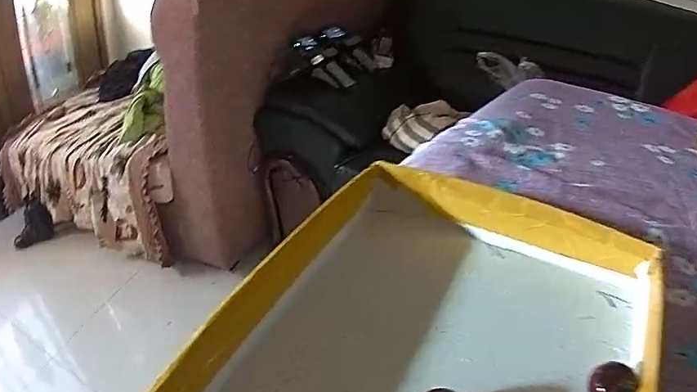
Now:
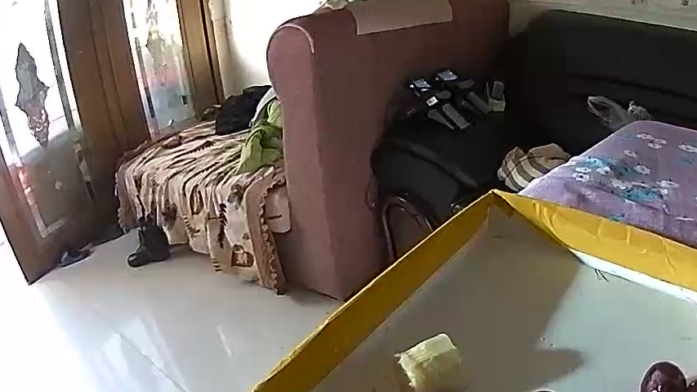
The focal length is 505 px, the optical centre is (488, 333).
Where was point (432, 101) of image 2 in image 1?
[317, 60]
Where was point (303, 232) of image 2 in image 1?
[185, 201]
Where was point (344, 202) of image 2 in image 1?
[226, 168]
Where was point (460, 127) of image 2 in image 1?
[345, 85]
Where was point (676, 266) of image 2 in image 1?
[575, 240]
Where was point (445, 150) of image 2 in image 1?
[329, 110]
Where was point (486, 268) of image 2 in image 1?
[371, 247]
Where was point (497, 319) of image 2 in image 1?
[385, 306]
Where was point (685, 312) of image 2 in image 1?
[584, 287]
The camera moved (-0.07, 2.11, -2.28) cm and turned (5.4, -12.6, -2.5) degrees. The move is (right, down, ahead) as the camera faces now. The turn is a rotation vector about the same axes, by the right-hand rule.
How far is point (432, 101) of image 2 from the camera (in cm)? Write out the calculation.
Same point in image 1: (317, 60)
Lens distortion: too large to triangulate
Depth by eye ≈ 130.8 cm
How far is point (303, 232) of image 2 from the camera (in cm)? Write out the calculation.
Same point in image 1: (185, 201)
Lens distortion: too large to triangulate
Depth by eye ≈ 145.2 cm
